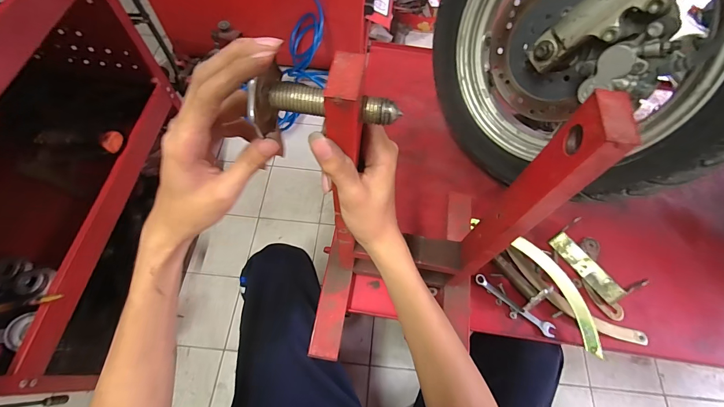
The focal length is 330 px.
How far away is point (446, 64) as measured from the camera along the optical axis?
22.77 inches

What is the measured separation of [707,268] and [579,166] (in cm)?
57.3

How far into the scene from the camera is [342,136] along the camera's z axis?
219 mm

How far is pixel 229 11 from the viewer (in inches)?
56.35

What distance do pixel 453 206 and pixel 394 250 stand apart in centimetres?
28.4

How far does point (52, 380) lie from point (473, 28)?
940mm

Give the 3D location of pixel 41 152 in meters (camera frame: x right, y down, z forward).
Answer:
(-0.736, -0.116, 0.765)

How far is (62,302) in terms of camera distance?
589 millimetres

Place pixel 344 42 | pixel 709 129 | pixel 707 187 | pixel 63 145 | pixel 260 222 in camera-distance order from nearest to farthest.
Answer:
1. pixel 709 129
2. pixel 707 187
3. pixel 63 145
4. pixel 260 222
5. pixel 344 42

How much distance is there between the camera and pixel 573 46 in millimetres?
388

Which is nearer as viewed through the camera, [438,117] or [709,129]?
[709,129]

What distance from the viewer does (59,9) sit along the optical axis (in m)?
0.53

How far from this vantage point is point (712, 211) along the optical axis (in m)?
0.61

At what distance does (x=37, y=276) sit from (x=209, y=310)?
449 millimetres

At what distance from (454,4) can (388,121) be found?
0.43 meters

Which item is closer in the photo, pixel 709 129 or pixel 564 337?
pixel 709 129

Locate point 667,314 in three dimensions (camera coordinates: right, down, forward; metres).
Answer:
(0.480, 0.175, 0.524)

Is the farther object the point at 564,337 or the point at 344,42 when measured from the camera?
the point at 344,42

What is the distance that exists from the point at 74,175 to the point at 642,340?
3.601ft

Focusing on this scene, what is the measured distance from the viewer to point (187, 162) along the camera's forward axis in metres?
0.22

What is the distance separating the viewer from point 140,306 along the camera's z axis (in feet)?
0.90

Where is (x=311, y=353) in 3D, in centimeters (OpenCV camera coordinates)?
(-6.8, 20.2, 44.7)

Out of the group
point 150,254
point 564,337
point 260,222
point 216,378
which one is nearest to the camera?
point 150,254
